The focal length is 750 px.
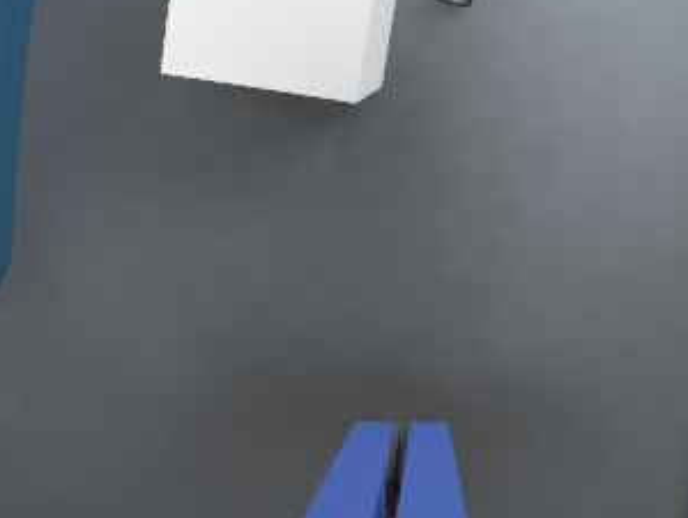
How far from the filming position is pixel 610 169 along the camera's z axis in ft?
0.551

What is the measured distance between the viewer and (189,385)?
20.5 centimetres

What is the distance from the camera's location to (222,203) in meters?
0.187

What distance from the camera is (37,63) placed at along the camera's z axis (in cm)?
18.5

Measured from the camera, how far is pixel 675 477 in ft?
0.625

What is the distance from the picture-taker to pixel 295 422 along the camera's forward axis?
0.203m

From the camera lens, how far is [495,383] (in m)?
0.190

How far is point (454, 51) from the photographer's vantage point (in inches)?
6.54

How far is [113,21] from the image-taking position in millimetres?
178
